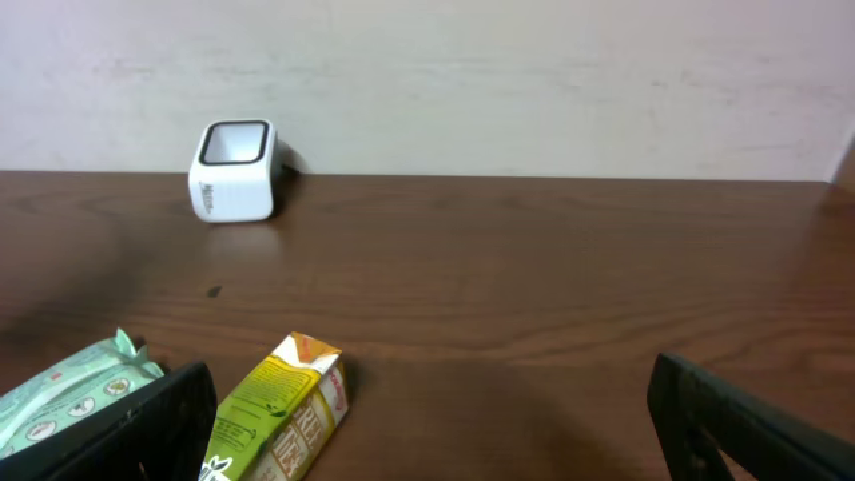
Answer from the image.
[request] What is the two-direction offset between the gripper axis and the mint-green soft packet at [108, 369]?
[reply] left 20.0 cm, down 11.7 cm
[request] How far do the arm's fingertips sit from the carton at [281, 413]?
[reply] 14.5 cm
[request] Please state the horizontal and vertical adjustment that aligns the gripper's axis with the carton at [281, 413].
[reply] left 7.0 cm, down 9.5 cm
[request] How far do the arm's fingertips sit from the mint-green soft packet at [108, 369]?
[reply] 27.1 cm
